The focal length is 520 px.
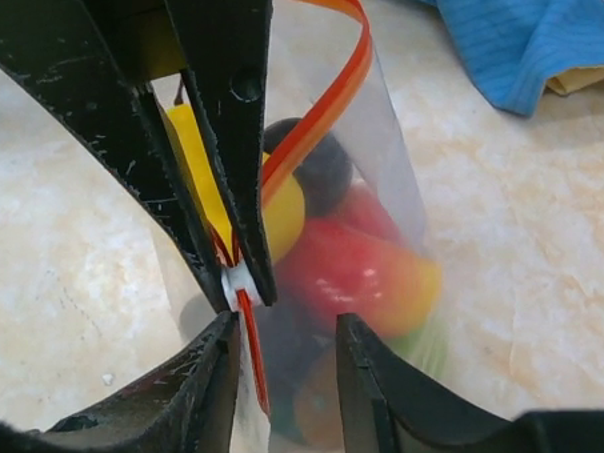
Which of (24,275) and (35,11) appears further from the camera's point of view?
(24,275)

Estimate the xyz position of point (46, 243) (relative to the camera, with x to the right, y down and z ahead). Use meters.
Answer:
(-0.198, 0.013, 0.402)

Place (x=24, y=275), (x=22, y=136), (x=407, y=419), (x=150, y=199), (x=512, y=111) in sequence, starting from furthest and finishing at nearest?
1. (x=512, y=111)
2. (x=22, y=136)
3. (x=24, y=275)
4. (x=150, y=199)
5. (x=407, y=419)

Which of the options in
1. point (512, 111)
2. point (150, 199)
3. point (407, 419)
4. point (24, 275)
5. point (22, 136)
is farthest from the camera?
point (512, 111)

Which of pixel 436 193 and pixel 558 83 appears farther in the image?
pixel 558 83

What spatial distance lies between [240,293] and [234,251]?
1.3 centimetres

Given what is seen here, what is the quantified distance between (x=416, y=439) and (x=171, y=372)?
5.2 cm

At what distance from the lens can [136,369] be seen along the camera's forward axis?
0.36 m

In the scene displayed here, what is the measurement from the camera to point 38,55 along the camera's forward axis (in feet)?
0.31

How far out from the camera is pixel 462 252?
0.42 metres

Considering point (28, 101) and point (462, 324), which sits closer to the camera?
point (462, 324)

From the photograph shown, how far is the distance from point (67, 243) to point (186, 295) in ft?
0.35

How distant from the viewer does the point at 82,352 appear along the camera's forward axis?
14.29 inches

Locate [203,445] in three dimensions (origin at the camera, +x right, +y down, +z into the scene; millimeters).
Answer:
(-17, 38, 88)

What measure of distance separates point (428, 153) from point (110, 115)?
39.2 cm

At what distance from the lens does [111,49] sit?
10.1cm

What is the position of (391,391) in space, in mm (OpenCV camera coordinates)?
(15, 28, 88)

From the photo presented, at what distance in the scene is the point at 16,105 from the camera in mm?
464

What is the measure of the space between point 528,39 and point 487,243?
0.20 metres

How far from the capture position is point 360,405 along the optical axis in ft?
0.31

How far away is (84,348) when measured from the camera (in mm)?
365

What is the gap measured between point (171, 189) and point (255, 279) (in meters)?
0.04

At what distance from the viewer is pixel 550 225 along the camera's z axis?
1.451ft
